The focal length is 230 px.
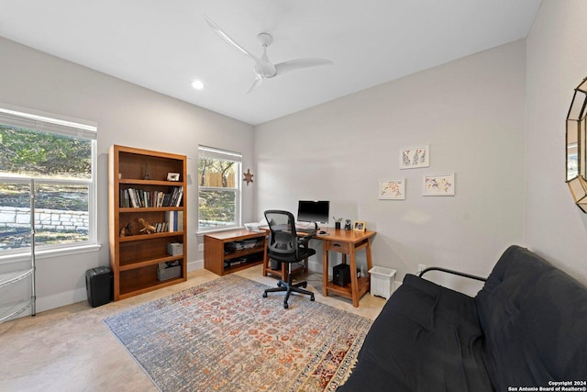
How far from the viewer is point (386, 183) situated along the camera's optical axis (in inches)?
114

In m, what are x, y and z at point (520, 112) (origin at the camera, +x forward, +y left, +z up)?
(2.09, -2.11, 0.78)

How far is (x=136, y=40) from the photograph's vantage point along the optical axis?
84.4 inches

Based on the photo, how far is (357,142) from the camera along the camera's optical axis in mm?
3188

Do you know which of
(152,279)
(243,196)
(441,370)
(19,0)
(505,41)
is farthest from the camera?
(243,196)

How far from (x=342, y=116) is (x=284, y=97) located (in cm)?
90

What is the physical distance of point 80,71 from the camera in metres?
2.55

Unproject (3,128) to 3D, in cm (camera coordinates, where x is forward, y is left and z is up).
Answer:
(221, 285, 67)

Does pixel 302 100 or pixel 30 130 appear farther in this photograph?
pixel 302 100

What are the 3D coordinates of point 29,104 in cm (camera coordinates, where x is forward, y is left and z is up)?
(227, 266, 92)

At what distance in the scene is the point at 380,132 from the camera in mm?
2975

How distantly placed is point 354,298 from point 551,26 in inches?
105

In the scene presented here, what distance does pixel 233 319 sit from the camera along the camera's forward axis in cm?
223

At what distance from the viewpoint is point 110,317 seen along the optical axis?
2.24 m

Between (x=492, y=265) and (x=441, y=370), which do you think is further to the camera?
(x=492, y=265)

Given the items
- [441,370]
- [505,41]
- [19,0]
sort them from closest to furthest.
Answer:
[441,370] < [19,0] < [505,41]

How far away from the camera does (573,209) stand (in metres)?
1.21

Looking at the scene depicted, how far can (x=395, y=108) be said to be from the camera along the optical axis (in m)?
2.84

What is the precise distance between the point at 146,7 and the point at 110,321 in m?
2.78

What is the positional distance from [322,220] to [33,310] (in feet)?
10.7

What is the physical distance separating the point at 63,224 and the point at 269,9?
3.12 metres

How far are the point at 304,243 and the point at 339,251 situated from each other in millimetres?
439

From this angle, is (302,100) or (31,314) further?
(302,100)
